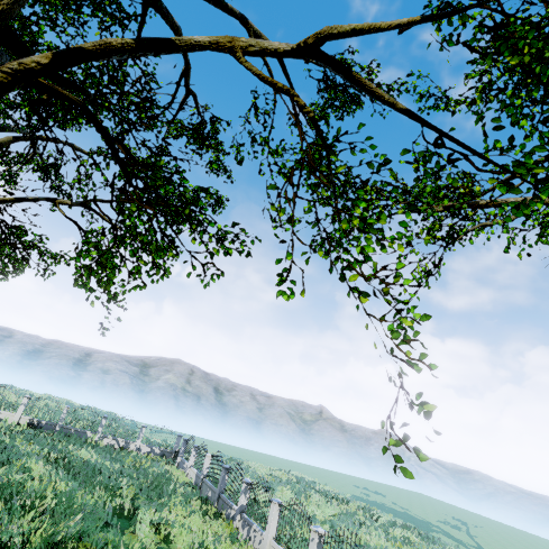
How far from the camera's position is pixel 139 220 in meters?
10.4

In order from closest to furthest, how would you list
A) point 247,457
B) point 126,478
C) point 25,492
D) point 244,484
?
point 25,492, point 244,484, point 126,478, point 247,457

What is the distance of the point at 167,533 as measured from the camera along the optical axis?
613 inches

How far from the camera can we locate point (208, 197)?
11.0 meters

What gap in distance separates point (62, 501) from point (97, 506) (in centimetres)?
180

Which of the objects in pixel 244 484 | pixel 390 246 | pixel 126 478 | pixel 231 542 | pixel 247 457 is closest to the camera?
pixel 390 246

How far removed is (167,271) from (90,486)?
37.8 feet

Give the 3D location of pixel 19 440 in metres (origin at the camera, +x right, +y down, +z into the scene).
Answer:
(-15.52, 9.97, 22.14)

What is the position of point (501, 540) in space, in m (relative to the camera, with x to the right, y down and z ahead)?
(26.34, 30.70, 45.08)

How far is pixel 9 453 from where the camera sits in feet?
61.9

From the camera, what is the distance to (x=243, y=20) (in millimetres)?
12351

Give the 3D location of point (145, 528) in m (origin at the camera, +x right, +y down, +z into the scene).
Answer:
(-5.18, 10.03, 14.95)

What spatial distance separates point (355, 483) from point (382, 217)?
67445 millimetres

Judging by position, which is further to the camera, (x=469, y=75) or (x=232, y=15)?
(x=469, y=75)

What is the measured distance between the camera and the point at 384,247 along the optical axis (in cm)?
730

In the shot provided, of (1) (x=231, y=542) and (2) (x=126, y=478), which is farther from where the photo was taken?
(2) (x=126, y=478)

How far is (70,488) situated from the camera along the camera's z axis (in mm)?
15952

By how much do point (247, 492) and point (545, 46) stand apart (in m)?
20.2

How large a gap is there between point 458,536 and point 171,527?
118 ft

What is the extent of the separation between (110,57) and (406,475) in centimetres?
896

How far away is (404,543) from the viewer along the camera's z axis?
85.4 feet

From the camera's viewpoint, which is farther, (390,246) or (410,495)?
(410,495)

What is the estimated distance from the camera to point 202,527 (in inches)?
660
